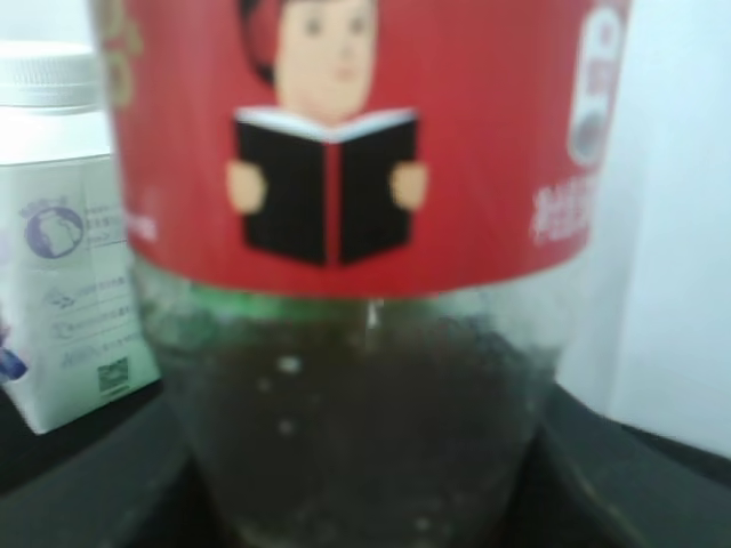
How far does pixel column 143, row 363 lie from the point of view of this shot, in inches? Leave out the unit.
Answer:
8.8
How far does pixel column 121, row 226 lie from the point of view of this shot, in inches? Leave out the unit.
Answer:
7.8
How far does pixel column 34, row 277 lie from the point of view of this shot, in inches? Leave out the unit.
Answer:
7.2
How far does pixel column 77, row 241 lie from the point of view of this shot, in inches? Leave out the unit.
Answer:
7.4
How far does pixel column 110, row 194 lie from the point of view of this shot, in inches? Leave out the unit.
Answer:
7.5
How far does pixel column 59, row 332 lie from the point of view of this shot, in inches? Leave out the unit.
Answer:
7.7
